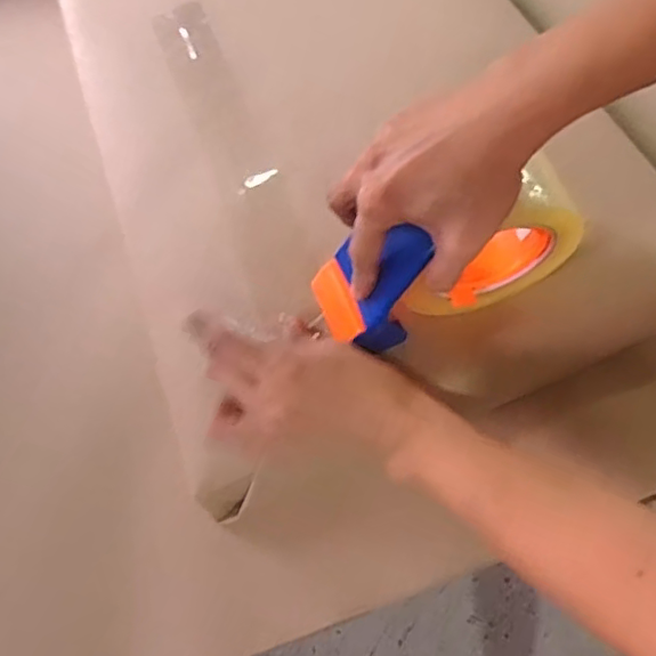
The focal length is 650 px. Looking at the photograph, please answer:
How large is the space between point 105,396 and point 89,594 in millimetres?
144

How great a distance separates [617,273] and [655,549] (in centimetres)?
19.4

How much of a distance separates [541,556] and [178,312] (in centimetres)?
28.8

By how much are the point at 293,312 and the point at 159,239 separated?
0.128 metres

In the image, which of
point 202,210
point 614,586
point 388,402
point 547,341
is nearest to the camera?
point 614,586

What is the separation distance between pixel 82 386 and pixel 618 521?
0.397 metres

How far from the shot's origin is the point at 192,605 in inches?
16.41

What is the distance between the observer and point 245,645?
15.46 inches

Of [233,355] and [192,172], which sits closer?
[233,355]

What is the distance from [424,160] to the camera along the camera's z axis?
12.03 inches

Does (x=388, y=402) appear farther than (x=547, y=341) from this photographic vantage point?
No

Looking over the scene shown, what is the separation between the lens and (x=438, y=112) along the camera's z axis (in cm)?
30.6

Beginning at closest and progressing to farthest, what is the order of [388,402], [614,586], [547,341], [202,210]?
[614,586]
[388,402]
[547,341]
[202,210]

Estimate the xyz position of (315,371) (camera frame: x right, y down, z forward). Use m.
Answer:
(-0.004, 0.022, 0.358)

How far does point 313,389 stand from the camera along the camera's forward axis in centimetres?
35.8

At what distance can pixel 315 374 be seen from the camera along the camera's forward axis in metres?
0.358

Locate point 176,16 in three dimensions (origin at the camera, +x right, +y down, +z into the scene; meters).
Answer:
(-0.133, -0.282, 0.598)

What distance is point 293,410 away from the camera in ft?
1.181

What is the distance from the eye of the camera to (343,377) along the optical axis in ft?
1.175

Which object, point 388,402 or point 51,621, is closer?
point 388,402

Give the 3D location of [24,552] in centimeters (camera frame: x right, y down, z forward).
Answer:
(-19.2, 14.4, 47.0)

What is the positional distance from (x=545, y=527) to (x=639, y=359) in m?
0.174

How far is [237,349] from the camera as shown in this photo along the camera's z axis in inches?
14.33
